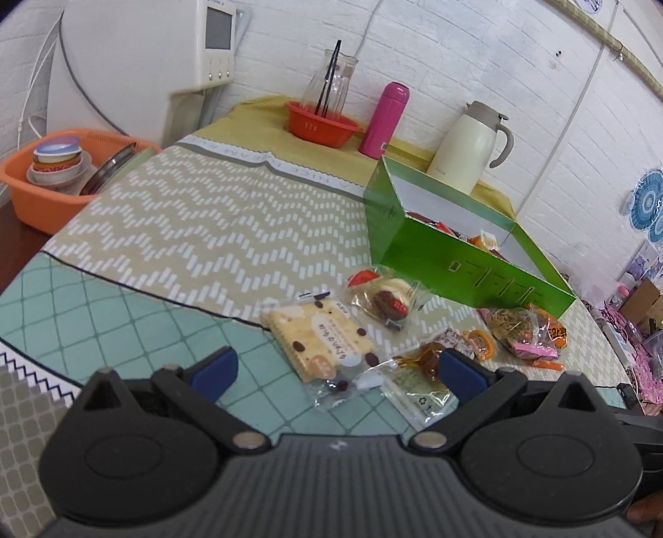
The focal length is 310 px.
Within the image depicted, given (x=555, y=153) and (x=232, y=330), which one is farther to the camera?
(x=555, y=153)

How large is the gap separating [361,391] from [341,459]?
0.483ft

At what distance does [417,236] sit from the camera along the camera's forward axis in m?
0.278

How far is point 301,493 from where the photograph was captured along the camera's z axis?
0.144 feet

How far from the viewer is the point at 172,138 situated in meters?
0.588

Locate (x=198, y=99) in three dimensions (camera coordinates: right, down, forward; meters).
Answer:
(-0.343, -0.422, 0.593)

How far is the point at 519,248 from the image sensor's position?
46.8 centimetres

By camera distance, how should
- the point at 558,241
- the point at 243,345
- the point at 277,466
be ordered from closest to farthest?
the point at 277,466 → the point at 243,345 → the point at 558,241

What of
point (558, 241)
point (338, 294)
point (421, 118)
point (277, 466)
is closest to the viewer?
point (277, 466)

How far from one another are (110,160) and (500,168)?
977mm

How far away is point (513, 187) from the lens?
0.849 m

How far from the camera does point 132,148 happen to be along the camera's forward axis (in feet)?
1.374

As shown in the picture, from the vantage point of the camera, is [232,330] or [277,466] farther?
[232,330]

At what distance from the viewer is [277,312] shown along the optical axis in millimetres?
207

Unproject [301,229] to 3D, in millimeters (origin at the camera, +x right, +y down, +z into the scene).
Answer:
(-42, -48, 319)

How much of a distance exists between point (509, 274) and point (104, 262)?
0.379 metres

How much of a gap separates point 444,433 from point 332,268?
0.232m

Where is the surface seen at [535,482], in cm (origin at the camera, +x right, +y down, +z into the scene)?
(3.7, 3.9, 4.0)

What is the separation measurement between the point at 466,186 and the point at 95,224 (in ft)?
2.540

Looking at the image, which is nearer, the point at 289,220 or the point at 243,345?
the point at 243,345

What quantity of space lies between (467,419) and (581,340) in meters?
0.514

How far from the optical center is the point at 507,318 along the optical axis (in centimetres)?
30.0

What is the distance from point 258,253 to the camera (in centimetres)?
26.2
